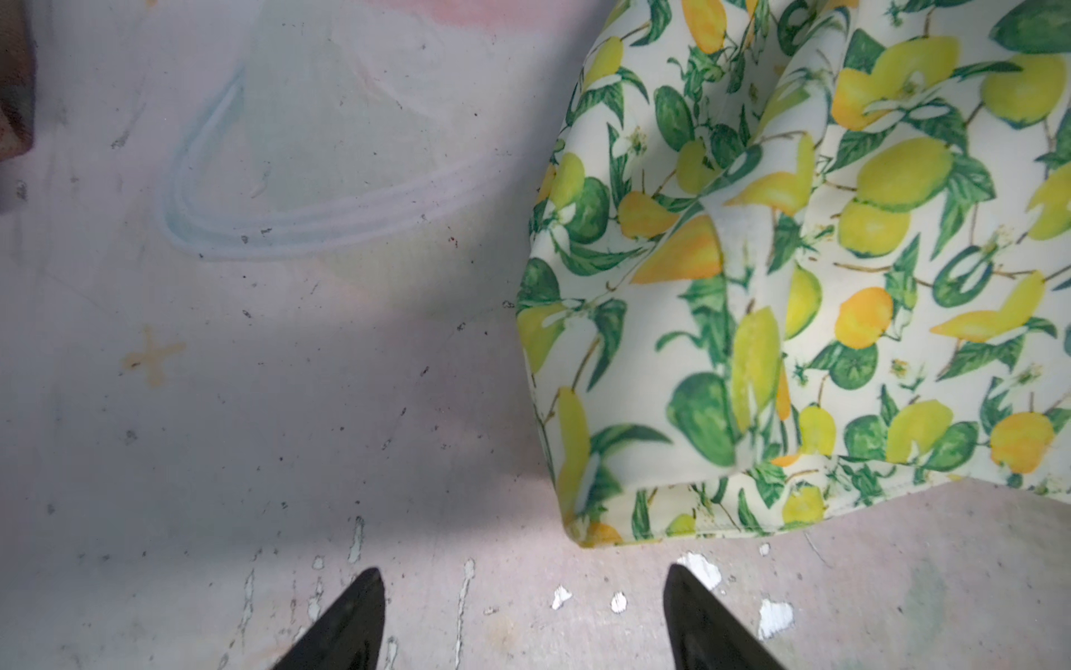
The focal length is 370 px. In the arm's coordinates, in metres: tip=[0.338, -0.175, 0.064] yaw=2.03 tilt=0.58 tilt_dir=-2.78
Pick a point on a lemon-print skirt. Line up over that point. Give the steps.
Lemon-print skirt: pixel (883, 268)
Going straight down, the gripper lands at: (510, 512)
Gap right in the picture ≈ 0.137 m
Gap up in the picture ≈ 0.086 m
Picture right, in the arm's axes = (cos(yaw), sin(yaw)) = (cos(2.03), sin(2.03)) = (-0.443, 0.896)
Picture up, in the arm's axes = (-sin(yaw), cos(yaw)) = (-0.896, -0.443)
Move = gap right × picture right + gap up × picture up = 0.137 × (-0.443, 0.896) + 0.086 × (-0.896, -0.443) = (-0.138, 0.085) m
New position = tip + move = (0.338, -0.175) + (-0.138, 0.085) = (0.200, -0.090) m
Length of the move = √((-0.138)² + 0.085²) = 0.162 m
Lined up to begin with (within 0.02 m)? 0.162 ≥ 0.02, so no
